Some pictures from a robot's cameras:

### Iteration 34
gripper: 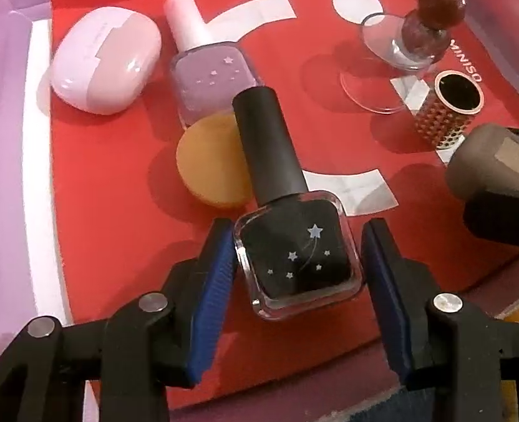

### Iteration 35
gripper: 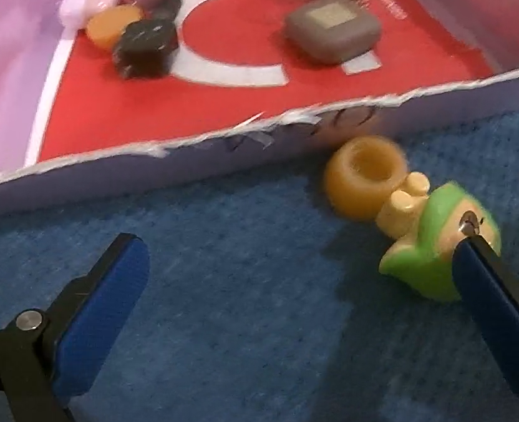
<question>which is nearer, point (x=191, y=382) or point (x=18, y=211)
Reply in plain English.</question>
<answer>In the depth comparison of point (x=191, y=382) and point (x=18, y=211), the closer one is point (x=191, y=382).</answer>
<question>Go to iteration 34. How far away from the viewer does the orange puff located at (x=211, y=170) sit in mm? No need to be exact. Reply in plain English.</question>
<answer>The orange puff located at (x=211, y=170) has a depth from the camera of 135 millimeters.</answer>
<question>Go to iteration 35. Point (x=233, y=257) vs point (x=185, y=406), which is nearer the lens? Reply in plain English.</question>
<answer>Of point (x=233, y=257) and point (x=185, y=406), the camera is closer to point (x=185, y=406).</answer>
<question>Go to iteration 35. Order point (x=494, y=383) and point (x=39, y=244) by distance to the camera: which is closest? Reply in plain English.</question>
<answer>Between point (x=39, y=244) and point (x=494, y=383), the nearer to the camera turns out to be point (x=494, y=383).</answer>
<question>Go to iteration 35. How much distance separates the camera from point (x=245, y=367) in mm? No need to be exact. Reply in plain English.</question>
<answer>The camera sees point (x=245, y=367) at a depth of 127 millimeters.</answer>
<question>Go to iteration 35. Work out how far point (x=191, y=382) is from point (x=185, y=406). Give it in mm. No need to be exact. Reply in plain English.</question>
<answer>As the crow flies, point (x=191, y=382) to point (x=185, y=406) is 10 millimeters.</answer>
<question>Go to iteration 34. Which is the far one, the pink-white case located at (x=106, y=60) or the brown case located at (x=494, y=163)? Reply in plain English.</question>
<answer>In terms of distance to the camera, between the pink-white case located at (x=106, y=60) and the brown case located at (x=494, y=163) the larger belongs to the pink-white case.</answer>
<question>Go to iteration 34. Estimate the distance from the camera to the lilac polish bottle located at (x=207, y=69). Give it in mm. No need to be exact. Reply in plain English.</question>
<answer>The camera depth at the lilac polish bottle located at (x=207, y=69) is 149 millimeters.</answer>
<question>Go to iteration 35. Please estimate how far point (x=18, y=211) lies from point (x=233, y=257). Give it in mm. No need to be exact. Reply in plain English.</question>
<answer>The distance separating point (x=18, y=211) and point (x=233, y=257) is roughly 106 millimeters.</answer>
